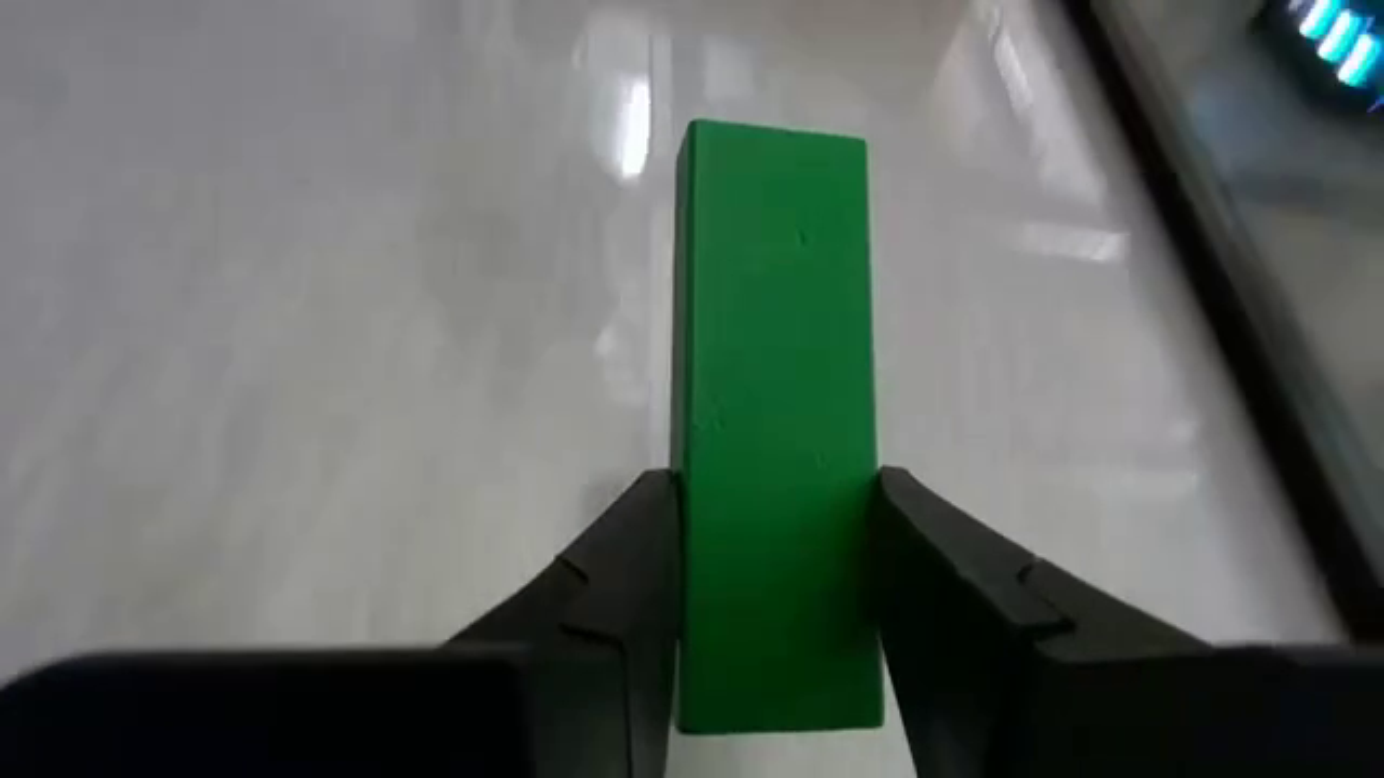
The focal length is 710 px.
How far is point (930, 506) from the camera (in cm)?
8.9
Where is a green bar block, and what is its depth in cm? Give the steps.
Position in the image: (775, 364)
Edge pixels: (767, 129), (781, 729)
Span in pixels = √((781 - 767)² + (729 - 129)²) = 600 px
Physical span ≈ 7.9 cm
Distance from the camera = focal length · physical span / span in pixels = 710 · 7.9 / 600 = 9.3 cm
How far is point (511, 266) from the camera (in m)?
0.196
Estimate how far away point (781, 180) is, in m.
0.099
